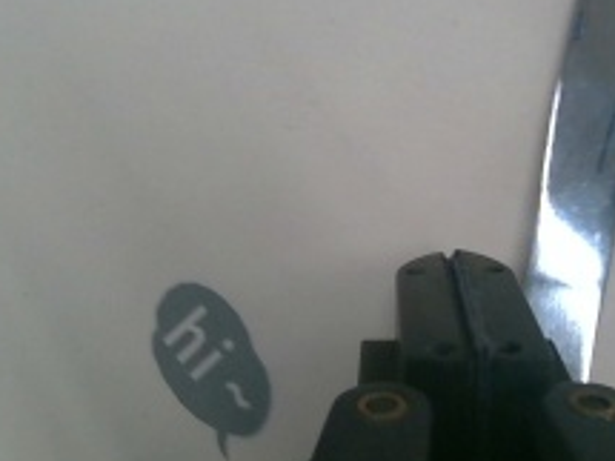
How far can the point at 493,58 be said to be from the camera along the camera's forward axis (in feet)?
0.394

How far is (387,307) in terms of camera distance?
4.50 inches

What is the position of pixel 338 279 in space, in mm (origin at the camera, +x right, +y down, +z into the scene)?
(6, 9, 118)

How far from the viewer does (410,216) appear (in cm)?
11.7

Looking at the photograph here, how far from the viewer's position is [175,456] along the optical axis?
11.8 centimetres

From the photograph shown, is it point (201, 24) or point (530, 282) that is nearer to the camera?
point (530, 282)

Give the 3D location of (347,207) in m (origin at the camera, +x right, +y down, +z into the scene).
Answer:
(0.008, -0.004, 0.121)

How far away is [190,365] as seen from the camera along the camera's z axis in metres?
0.122

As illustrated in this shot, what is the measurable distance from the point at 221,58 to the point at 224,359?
6.3 cm

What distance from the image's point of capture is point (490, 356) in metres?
0.074

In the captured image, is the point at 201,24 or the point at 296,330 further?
the point at 201,24

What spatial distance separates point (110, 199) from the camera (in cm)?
13.5

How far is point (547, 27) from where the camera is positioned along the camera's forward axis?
0.389ft

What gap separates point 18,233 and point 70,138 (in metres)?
0.023

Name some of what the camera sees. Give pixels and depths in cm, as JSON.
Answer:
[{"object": "serrated blade", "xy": [593, 141], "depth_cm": 11.1}]

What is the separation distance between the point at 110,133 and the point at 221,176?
2.8 cm

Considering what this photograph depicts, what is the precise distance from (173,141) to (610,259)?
9.0 cm

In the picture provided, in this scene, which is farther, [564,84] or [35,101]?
[35,101]
